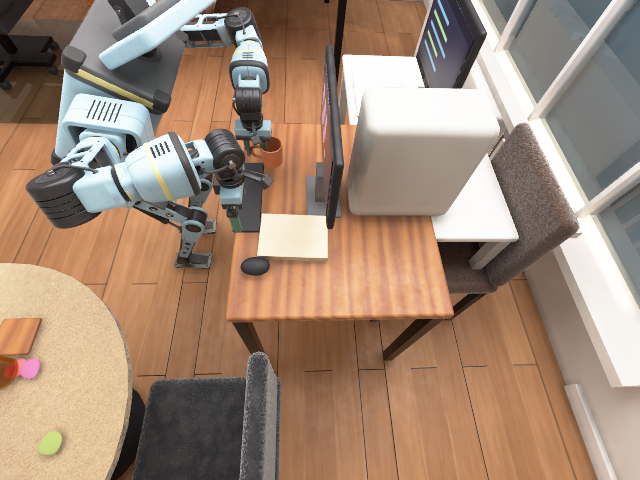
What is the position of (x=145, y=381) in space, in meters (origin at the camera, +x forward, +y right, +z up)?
(1.556, -0.807, -0.654)

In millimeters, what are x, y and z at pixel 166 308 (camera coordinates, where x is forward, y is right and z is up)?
(1731, -790, -352)

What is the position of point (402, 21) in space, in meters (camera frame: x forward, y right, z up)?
(3.251, 0.797, 2.112)

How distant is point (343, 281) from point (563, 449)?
1386 mm

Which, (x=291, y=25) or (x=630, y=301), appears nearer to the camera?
(x=630, y=301)

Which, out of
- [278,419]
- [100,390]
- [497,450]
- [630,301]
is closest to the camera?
[100,390]

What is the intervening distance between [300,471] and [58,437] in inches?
38.00

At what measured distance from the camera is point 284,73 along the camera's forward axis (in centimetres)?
275.0

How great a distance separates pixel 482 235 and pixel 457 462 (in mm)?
1030

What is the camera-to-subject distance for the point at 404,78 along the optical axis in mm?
1579

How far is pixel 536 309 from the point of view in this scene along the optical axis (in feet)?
6.035

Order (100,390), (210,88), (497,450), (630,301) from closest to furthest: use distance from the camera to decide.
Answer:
(100,390)
(630,301)
(497,450)
(210,88)

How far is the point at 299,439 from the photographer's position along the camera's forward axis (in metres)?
1.474

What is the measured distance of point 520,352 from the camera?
5.635ft

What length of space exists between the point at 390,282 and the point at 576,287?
0.939 meters

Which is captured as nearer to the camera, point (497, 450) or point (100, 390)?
point (100, 390)

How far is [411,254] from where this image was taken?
3.617 ft

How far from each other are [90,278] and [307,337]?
1196 mm

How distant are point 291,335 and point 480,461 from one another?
3.285 ft

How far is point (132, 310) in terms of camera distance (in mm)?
1716

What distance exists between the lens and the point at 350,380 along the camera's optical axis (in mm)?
1606

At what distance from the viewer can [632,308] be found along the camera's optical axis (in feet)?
4.500
